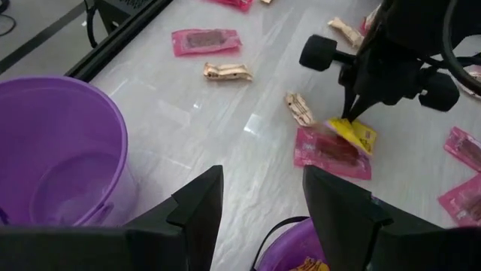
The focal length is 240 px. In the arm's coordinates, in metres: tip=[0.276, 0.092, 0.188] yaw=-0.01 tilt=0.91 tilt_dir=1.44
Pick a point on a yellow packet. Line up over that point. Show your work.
Yellow packet: pixel (356, 133)
Spot straight below the gripper: (226, 243)
Offset right in the picture ~ 0.184 m
Offset up in the picture ~ 0.150 m
Picture right, in the arm's axes = (cos(yaw), sin(yaw)) = (cos(-0.01), sin(-0.01)) = (1.000, -0.010)
Picture up, in the arm's axes = (-sin(yaw), cos(yaw)) = (0.010, 1.000)
Move = offset right * picture right + offset up * picture up = 0.184 * (1.000, -0.010) + 0.150 * (0.010, 1.000) = (0.185, 0.148) m
Target = tip + move = (0.276, 0.092) + (0.185, 0.148) = (0.461, 0.240) m
Length of the move = sqrt(0.185**2 + 0.148**2) = 0.237 m
Lined up already (within 0.02 m)? 0.237 >= 0.02, so no
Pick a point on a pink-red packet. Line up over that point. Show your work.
Pink-red packet: pixel (328, 153)
Spot straight below the gripper: (226, 243)
Offset right in the picture ~ 0.138 m
Offset up in the picture ~ 0.117 m
Picture right, in the arm's axes = (cos(yaw), sin(yaw)) = (cos(-0.01), sin(-0.01)) = (1.000, -0.010)
Picture up, in the arm's axes = (-sin(yaw), cos(yaw)) = (0.010, 1.000)
Move = offset right * picture right + offset up * picture up = 0.138 * (1.000, -0.010) + 0.117 * (0.010, 1.000) = (0.139, 0.116) m
Target = tip + move = (0.276, 0.092) + (0.139, 0.116) = (0.415, 0.208) m
Length of the move = sqrt(0.139**2 + 0.116**2) = 0.181 m
Lined up already (within 0.02 m)? 0.181 >= 0.02, so no
